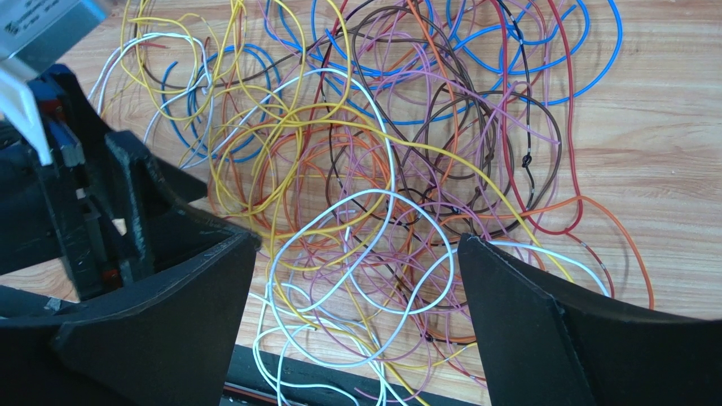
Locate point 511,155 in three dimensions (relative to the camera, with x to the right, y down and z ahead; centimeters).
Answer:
(9.9, -2.9, 23.2)

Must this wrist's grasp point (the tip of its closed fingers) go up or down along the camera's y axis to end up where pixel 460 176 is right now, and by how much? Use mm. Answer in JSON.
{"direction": "up", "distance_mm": 34}

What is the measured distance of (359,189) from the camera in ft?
0.843

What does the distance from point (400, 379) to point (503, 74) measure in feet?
0.689

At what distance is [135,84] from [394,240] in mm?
273

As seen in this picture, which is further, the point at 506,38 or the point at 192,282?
the point at 506,38

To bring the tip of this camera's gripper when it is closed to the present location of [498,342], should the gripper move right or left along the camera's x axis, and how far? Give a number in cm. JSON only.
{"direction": "right", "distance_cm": 4.3}

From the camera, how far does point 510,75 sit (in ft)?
0.776

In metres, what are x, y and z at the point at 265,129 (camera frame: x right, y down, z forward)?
(-0.071, -0.056, 0.284)

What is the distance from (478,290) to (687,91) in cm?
19.7

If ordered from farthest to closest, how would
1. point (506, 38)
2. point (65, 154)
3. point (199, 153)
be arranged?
point (199, 153) > point (506, 38) > point (65, 154)

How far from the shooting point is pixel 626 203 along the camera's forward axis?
21.3 cm

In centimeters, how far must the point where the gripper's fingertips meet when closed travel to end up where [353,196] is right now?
9.5

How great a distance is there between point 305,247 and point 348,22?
17.1 centimetres

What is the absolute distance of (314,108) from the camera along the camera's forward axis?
0.269 m

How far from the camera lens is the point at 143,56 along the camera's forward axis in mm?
326

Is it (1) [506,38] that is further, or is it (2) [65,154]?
(1) [506,38]

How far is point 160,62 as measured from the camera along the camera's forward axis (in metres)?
0.320

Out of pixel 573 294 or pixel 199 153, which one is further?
pixel 199 153

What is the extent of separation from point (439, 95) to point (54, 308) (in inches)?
15.55

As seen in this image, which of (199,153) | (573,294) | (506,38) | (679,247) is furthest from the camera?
(199,153)

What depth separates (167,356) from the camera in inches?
3.28

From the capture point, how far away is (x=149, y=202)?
160mm

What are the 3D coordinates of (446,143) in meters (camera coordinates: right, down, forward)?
(0.059, -0.039, 0.240)

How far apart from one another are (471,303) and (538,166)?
0.133 m

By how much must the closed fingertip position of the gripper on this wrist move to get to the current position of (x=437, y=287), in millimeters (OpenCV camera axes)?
(53, 38, 86)

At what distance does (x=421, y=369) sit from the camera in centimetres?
23.6
